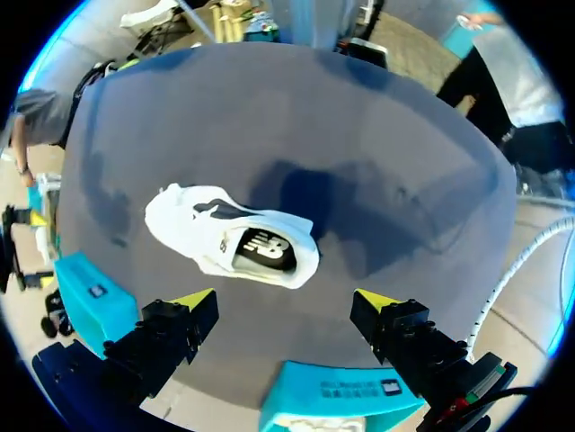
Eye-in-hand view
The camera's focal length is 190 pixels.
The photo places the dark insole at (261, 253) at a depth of 258 millimetres.
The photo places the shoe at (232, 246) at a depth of 200 millimetres.
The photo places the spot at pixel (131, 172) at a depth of 309 millimetres.
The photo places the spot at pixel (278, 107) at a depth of 277 millimetres.
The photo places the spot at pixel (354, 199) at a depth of 287 millimetres.
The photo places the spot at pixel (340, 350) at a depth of 324 millimetres.
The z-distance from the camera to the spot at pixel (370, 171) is 280 millimetres.
